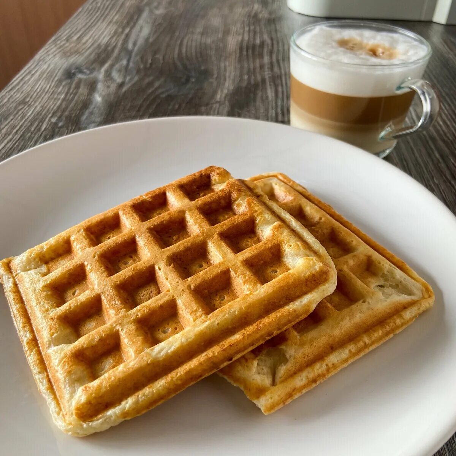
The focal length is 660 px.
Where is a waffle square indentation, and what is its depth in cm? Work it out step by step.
Position in the image: (142, 287)
Edges: (123, 297), (161, 276)
Size in pixels = sqrt((161 - 123)^2 + (297 - 276)^2) = 43 px
Physical size ≈ 2.2 cm
Depth = focal length * physical size / size in pixels = 660 * 2.2 / 43 = 33.8 cm
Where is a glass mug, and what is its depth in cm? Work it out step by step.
Position in the image: (360, 89)
Edges: (291, 76), (437, 104)
Size in pixels = sqrt((437 - 291)^2 + (104 - 76)^2) = 149 px
Physical size ≈ 9.9 cm
Depth = focal length * physical size / size in pixels = 660 * 9.9 / 149 = 43.9 cm
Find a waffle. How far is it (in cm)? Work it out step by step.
Position in the image: (338, 314)
Edges: (269, 412), (364, 234)
Size in pixels = sqrt((364 - 269)^2 + (412 - 234)^2) = 202 px
Physical size ≈ 10.0 cm
Depth = focal length * physical size / size in pixels = 660 * 10.0 / 202 = 32.7 cm
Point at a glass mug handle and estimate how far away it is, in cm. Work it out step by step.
Position in the image: (426, 113)
Edges: (396, 139), (431, 85)
Size in pixels = sqrt((431 - 396)^2 + (139 - 85)^2) = 64 px
Physical size ≈ 4.2 cm
Depth = focal length * physical size / size in pixels = 660 * 4.2 / 64 = 43.3 cm
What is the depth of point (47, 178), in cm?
41.4
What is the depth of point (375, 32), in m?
0.468
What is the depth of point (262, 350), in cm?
31.7
